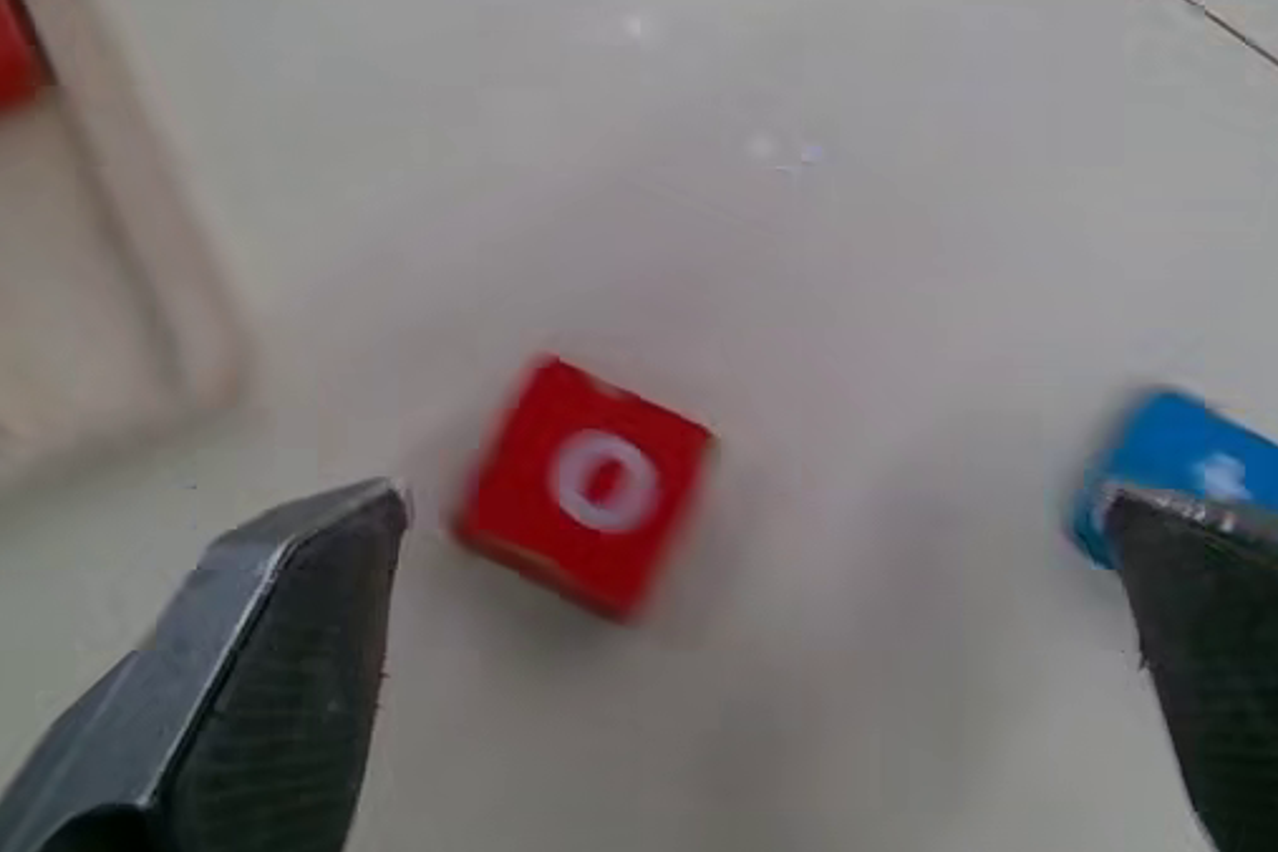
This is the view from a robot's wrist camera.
[request] If you stood facing the lens, would the red tile located at column 593, row 467 be on your right compared to the blue block located at column 1175, row 442?
[reply] yes
[request] To have a horizontal scan of the image reach the red tile located at column 593, row 467 before the blue block located at column 1175, row 442, should it begin at the left or right edge?
[reply] left
